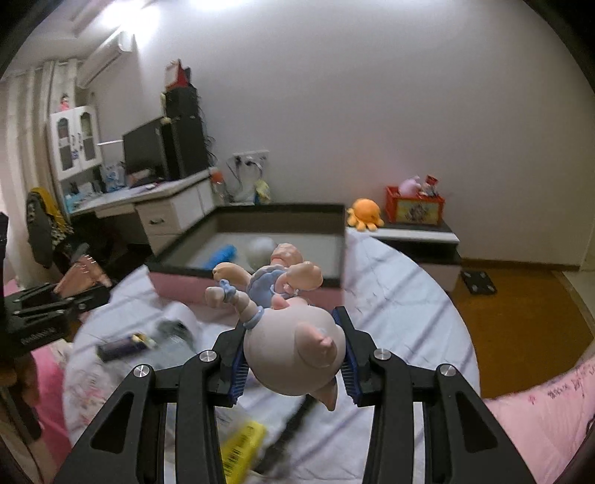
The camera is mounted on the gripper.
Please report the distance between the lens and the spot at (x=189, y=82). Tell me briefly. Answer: 1019 mm or so.
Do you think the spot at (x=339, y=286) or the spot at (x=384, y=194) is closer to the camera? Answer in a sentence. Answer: The spot at (x=339, y=286) is nearer.
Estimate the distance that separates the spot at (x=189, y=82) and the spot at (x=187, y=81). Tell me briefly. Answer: Close to 18 mm.
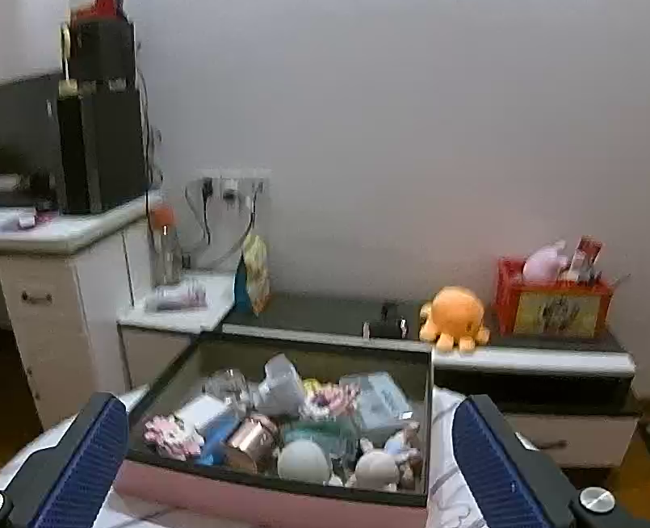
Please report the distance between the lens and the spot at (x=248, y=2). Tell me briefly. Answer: 1375 mm or so.
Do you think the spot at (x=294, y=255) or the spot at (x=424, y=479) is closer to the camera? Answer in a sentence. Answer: The spot at (x=424, y=479) is nearer.
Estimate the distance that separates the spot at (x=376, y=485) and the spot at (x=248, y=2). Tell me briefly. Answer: Close to 1428 mm.
